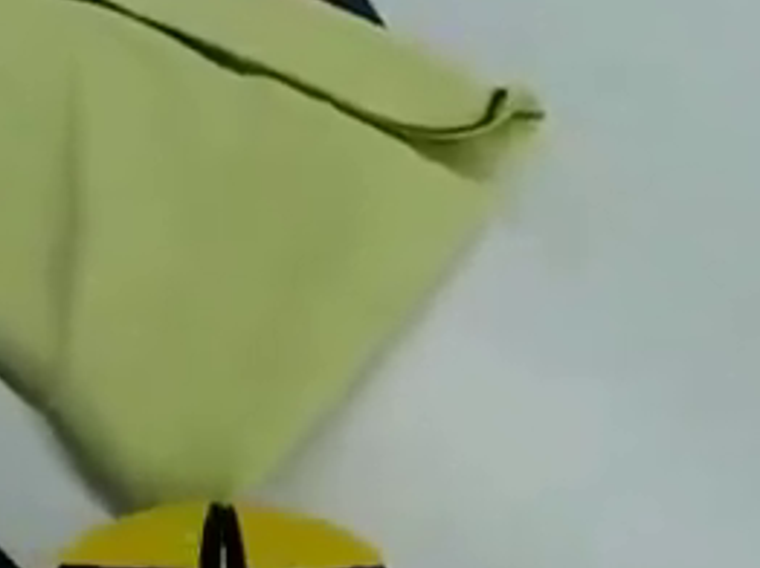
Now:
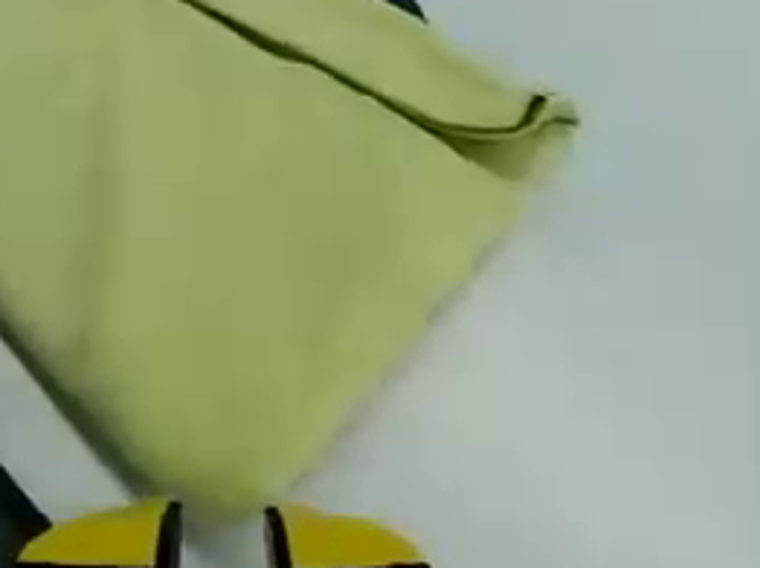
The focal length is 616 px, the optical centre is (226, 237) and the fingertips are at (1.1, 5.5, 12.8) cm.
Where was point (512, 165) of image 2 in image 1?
[476, 163]
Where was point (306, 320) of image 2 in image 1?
[267, 328]
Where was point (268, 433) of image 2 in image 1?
[232, 441]
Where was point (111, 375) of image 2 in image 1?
[86, 391]
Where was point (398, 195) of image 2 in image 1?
[362, 199]
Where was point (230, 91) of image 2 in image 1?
[193, 107]
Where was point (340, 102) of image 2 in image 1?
[301, 112]
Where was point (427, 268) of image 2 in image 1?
[393, 269]
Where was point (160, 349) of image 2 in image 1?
[123, 367]
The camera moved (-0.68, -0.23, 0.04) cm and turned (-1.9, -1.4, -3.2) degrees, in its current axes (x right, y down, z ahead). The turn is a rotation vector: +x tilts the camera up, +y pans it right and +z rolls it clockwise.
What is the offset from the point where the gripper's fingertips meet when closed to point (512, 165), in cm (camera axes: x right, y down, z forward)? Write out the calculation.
Same point in image 1: (476, 163)
Lens distortion: too large to triangulate
Depth ~ 18.8 cm
Right of the camera ~ 9.5 cm
Down from the camera ~ -2.4 cm
Offset = (right, down, depth) - fingertips = (9.5, -2.4, 18.8) - (1.1, 5.5, 12.8) = (8.4, -7.9, 6.0) cm
Between the fingers? no
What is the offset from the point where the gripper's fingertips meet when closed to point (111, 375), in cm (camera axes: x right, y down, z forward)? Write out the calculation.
Same point in image 1: (86, 391)
Lens distortion: too large to triangulate
Depth ~ 15.7 cm
Right of the camera = (x - centre x) * depth / focal length = (111 - 226) * 15.7 / 616 = -2.9 cm
Down from the camera = (y - centre y) * depth / focal length = (375 - 237) * 15.7 / 616 = 3.5 cm
Offset = (right, down, depth) - fingertips = (-2.9, 3.5, 15.7) - (1.1, 5.5, 12.8) = (-4.0, -2.0, 2.9) cm
Between the fingers? no
